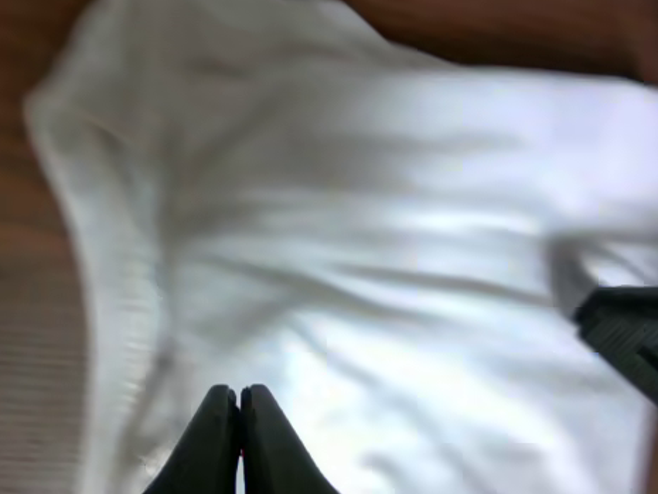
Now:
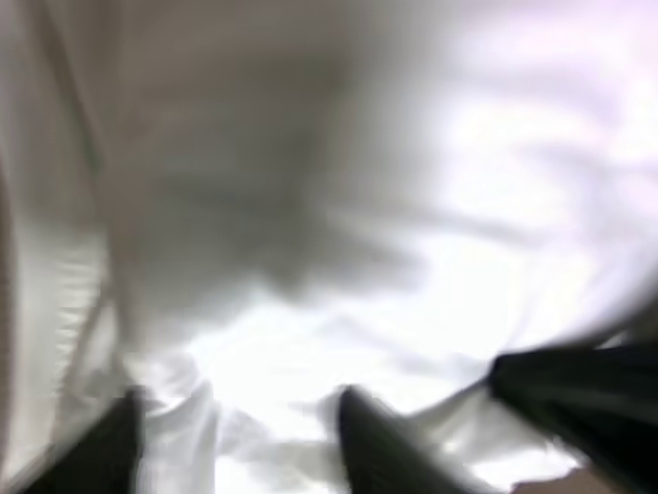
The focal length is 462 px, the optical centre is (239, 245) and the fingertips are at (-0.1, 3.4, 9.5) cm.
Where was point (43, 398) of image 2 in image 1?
[108, 453]
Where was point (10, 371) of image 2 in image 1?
[83, 434]
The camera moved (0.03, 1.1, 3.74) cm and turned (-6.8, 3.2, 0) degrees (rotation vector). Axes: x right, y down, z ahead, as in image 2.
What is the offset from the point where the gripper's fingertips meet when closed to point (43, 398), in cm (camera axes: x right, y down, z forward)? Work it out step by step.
Match in image 1: (108, 453)
Lens distortion: small
Without the rotation = (108, 453) rotated by (6.8, -3.2, 0) degrees = (86, 393)
Shift in x = 86 − 43 = 43 px
Pixels from centre = 86 − 239 = -153 px
Depth = (focal length × move right − pixels from centre × move ahead) / shift = (462 × 0.03 − (-153) × 3.74) / 43 = (13.86 − (-572.22)) / 43 = 586.08 / 43 = 13.6 cm
Right of the camera = (x − centre x) × depth / focal length = (43 − 239) × 13.6 / 462 = -5.8 cm
Down from the camera = (y − centre y) × depth / focal length = (398 − 245) × 13.6 / 462 = 4.5 cm
From the fingertips = (right, down, depth) − fingertips = (-5.8, 4.5, 13.6) − (-0.1, 3.4, 9.5) = (-5.7, 1.1, 4.1) cm
Between the fingers? no
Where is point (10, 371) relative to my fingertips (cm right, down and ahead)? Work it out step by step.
Match in image 1: (83, 434)
Lens distortion: small
Without the rotation = (83, 434) rotated by (6.8, -3.2, 0) degrees = (61, 376)
Shift in x = 61 − 10 = 51 px
Pixels from centre = 61 − 239 = -178 px
Depth = (focal length × move right − pixels from centre × move ahead) / shift = (462 × 0.03 − (-178) × 3.74) / 51 = (13.86 − (-665.72)) / 51 = 679.58 / 51 = 13.3 cm
Right of the camera = (x − centre x) × depth / focal length = (10 − 239) × 13.3 / 462 = -6.6 cm
Down from the camera = (y − centre y) × depth / focal length = (371 − 245) × 13.3 / 462 = 3.6 cm
From the fingertips = (right, down, depth) − fingertips = (-6.6, 3.6, 13.3) − (-0.1, 3.4, 9.5) = (-6.5, 0.2, 3.8) cm
Between the fingers? no
